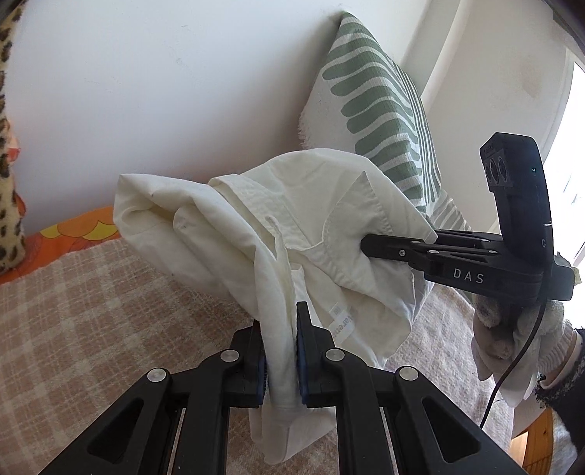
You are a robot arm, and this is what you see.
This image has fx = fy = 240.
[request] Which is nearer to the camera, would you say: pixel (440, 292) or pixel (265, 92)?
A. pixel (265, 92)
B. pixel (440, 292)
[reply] B
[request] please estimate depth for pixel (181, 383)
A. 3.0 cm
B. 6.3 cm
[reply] B
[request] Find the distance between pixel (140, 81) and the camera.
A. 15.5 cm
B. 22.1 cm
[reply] B
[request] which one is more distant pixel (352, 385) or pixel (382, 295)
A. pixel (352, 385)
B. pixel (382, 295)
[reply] B
